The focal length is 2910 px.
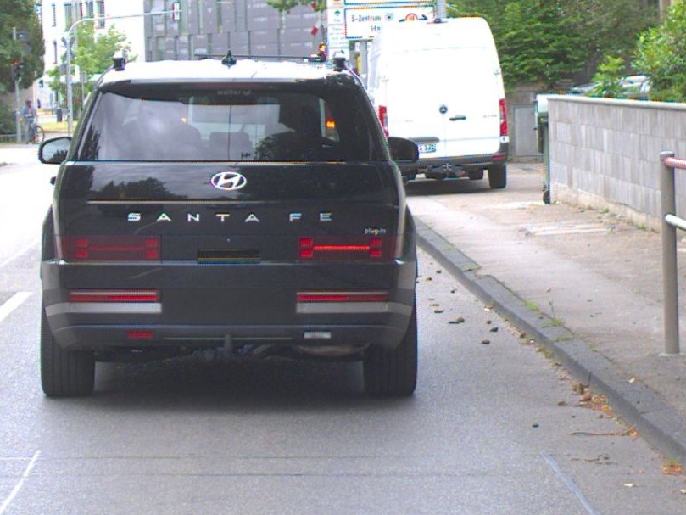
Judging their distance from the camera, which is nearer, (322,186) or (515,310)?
(322,186)

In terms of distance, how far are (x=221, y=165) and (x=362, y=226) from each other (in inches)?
27.6

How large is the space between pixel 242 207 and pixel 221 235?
0.17 metres

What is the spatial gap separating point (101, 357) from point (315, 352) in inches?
41.3

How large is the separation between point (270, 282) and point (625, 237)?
12.1 metres

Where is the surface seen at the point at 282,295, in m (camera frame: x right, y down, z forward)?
(-0.28, 0.18, 13.43)

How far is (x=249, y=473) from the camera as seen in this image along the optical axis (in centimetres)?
1129

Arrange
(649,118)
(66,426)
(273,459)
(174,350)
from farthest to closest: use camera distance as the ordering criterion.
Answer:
(649,118), (174,350), (66,426), (273,459)

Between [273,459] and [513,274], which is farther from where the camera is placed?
[513,274]

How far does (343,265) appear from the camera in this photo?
13.4 meters

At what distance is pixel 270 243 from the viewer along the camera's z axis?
13432mm

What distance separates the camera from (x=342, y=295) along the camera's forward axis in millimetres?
13493

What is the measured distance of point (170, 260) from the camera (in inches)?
530

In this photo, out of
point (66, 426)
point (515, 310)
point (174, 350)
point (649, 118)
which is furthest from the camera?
point (649, 118)

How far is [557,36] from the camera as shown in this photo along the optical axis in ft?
194

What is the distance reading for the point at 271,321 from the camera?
13.5 metres

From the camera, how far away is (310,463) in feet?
38.1

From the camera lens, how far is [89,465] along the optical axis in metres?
11.5

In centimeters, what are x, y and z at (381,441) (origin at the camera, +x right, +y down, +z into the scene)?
(16, 78, 1240)

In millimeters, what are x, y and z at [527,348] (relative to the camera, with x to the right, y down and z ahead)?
(1054, 515, 16711)

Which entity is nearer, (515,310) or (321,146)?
(321,146)

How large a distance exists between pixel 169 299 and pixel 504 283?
28.9 ft

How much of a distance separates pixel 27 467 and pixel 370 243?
2.61 metres
